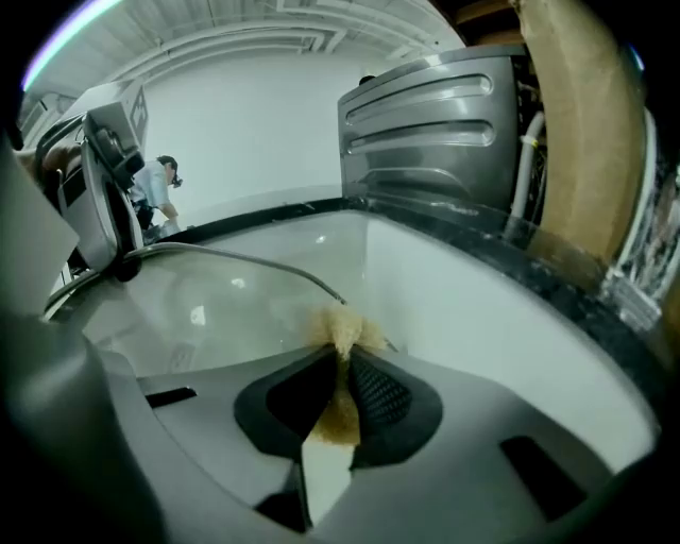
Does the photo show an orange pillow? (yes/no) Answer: no
Using depth, how far is pixel (429, 143) from the frayed yellow-brown sponge near (338, 329), in meters? Use a full sentence. Answer: The distance from pixel (429, 143) to the frayed yellow-brown sponge near (338, 329) is 0.380m.
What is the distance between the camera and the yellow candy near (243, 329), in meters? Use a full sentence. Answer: I don't see any yellow candy in this image.
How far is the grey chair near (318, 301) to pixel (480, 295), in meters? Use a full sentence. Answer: I can't see the grey chair here.
Which is further off, the sink wall near (479, 318) or pixel (458, 147)? Use a full sentence. Answer: Between the sink wall near (479, 318) and pixel (458, 147), the greater distance from the camera belongs to pixel (458, 147).
